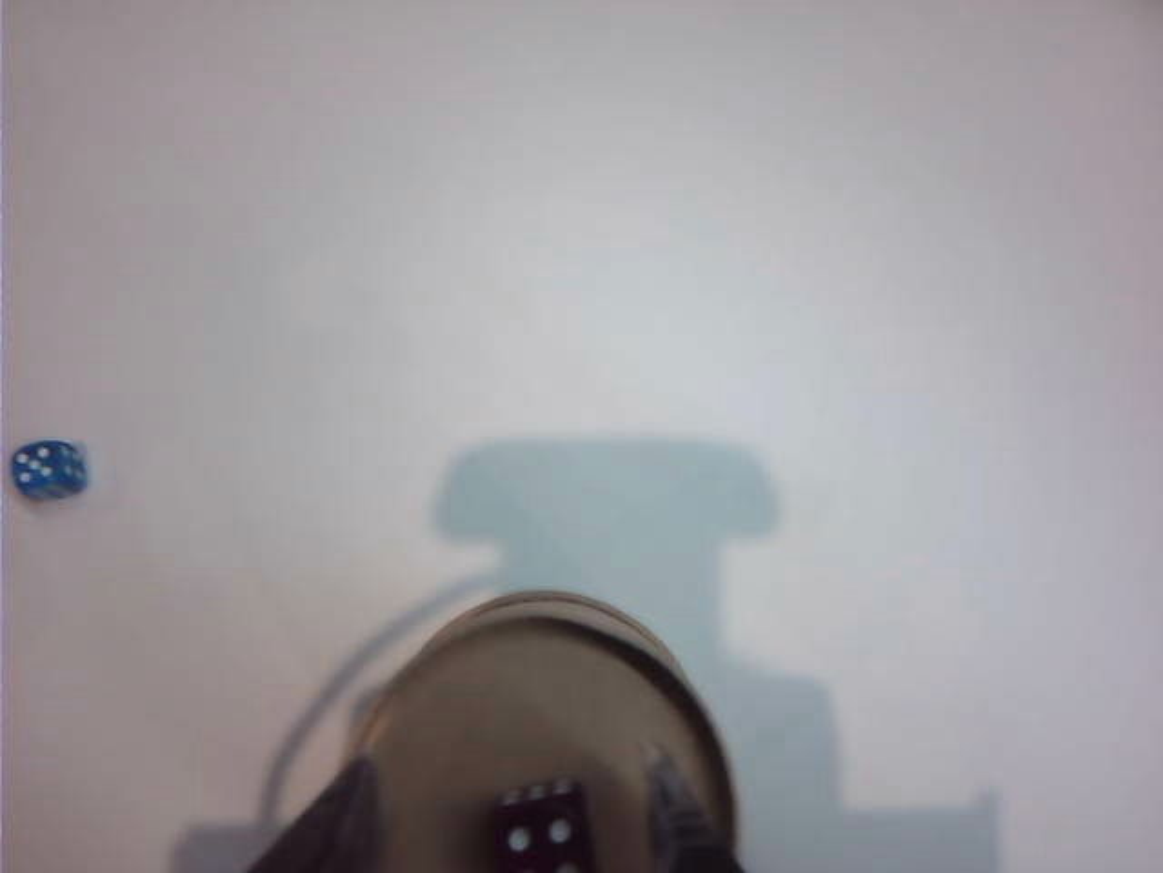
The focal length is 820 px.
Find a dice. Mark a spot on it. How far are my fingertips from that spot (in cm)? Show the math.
Where the fingertips would meet: at (514, 756), depth ≈ 9.6 cm
Dice: at (49, 471), depth ≈ 20.2 cm
Ahead = object depth - fingertip depth = 20.2 - 9.6 = 10.6 cm
Right of the fingertips ≈ -12.3 cm
Down from the fingertips ≈ -2.8 cm
Distance = sqrt(ahead^2 + right^2 + down^2) = sqrt(10.6^2 + (-12.3)^2 + (-2.8)^2) = 16.5 cm
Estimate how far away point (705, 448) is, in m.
0.225
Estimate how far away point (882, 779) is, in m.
0.204
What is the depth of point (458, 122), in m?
0.248
